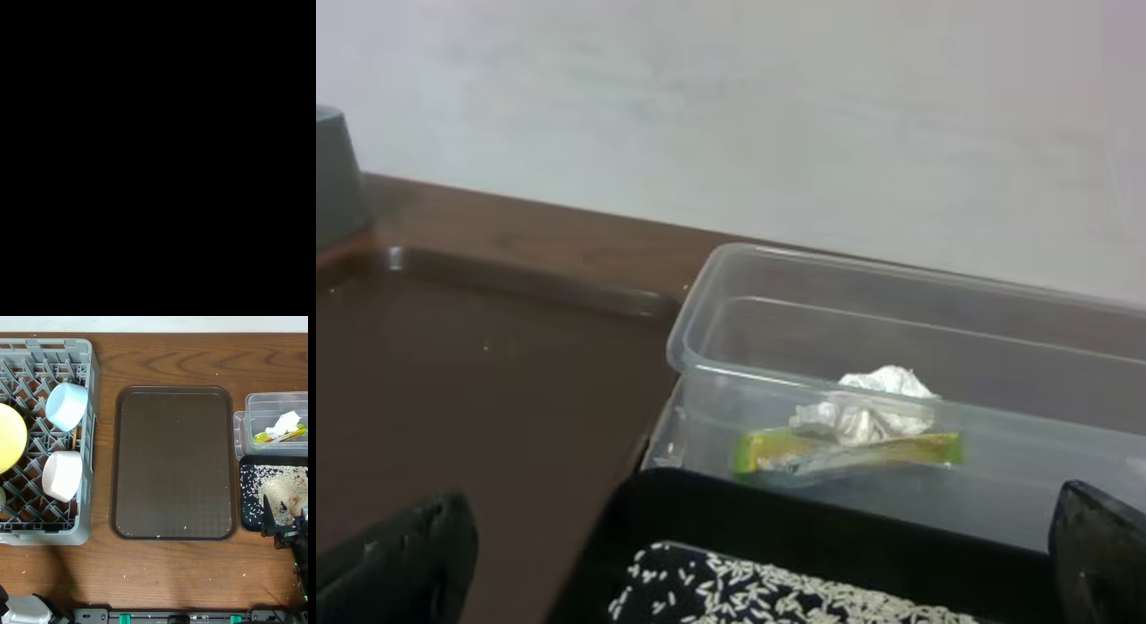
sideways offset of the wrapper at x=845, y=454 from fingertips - 4.7 cm right.
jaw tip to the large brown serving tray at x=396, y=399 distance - 33.2 cm.
